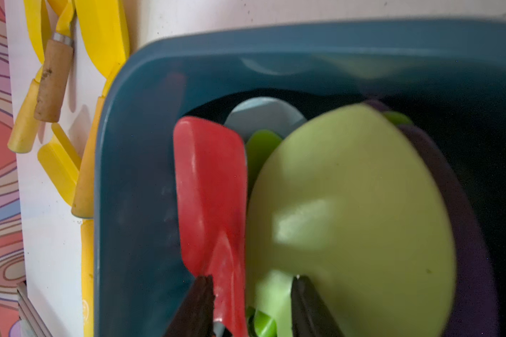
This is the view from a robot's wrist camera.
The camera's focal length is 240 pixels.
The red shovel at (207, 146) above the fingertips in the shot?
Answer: Yes
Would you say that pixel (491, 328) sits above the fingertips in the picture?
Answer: No
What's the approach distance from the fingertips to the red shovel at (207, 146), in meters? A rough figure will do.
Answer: 0.03 m
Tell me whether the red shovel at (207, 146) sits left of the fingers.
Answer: Yes
